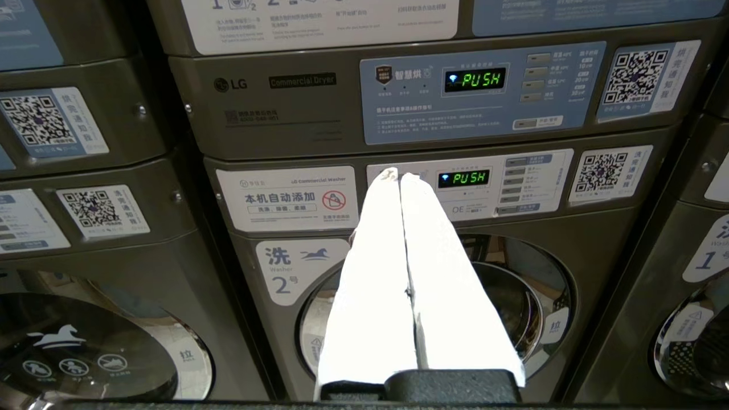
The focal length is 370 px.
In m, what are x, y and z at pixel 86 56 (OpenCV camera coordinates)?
(-0.315, -0.171, 0.419)

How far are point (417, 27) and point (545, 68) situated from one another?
158mm

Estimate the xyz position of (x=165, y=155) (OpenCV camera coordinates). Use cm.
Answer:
(-27.9, -7.4, 51.8)

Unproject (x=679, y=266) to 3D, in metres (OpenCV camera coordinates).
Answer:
(0.534, 0.099, 0.632)

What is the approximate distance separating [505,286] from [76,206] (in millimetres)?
689

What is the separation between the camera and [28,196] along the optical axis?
19.73 inches

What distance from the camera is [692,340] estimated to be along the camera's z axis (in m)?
0.728

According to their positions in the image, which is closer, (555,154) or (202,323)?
(555,154)

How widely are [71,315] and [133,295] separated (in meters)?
0.142

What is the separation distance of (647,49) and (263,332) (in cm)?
80.4

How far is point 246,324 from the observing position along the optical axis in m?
0.752

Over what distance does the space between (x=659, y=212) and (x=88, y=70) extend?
0.839 metres

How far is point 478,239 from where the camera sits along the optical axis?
1.941 feet

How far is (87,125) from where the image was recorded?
17.98 inches

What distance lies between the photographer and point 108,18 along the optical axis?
413 mm

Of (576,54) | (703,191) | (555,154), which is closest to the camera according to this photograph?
(576,54)

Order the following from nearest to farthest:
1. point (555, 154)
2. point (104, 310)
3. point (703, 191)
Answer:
point (555, 154)
point (703, 191)
point (104, 310)

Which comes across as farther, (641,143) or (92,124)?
(641,143)

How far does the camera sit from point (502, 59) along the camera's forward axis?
16.47 inches

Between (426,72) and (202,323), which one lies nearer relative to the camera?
(426,72)

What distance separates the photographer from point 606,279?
2.238 feet

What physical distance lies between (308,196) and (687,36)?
489 mm

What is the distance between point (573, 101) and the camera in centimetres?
45.6
